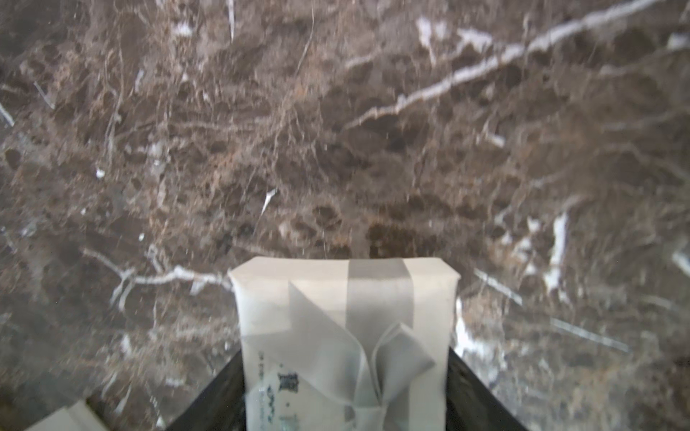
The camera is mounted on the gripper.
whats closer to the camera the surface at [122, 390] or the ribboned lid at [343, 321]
ribboned lid at [343, 321]
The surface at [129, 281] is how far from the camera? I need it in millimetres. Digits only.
179
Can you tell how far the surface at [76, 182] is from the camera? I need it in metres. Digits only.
0.185
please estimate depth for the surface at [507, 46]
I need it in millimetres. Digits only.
136
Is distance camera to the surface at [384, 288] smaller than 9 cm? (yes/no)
Yes
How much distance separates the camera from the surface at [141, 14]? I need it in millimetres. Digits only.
173
